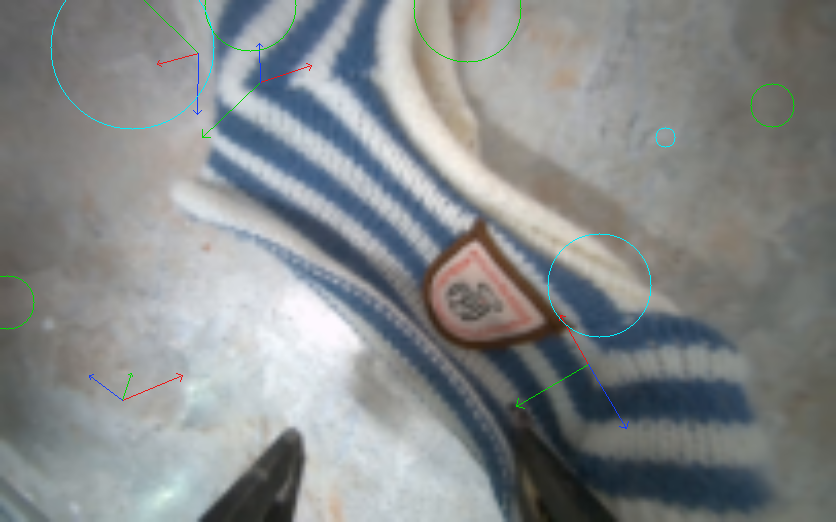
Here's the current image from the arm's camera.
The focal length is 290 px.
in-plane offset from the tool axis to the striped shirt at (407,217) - 3 millimeters to the right, 66 millimeters up
